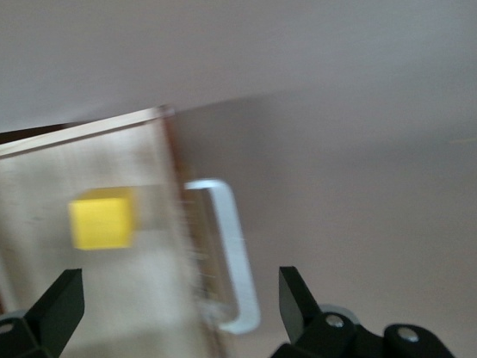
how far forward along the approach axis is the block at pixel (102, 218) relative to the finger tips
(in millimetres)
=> 130mm
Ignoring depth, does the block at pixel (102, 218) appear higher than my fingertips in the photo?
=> yes
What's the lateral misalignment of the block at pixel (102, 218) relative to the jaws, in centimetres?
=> 7.8cm left
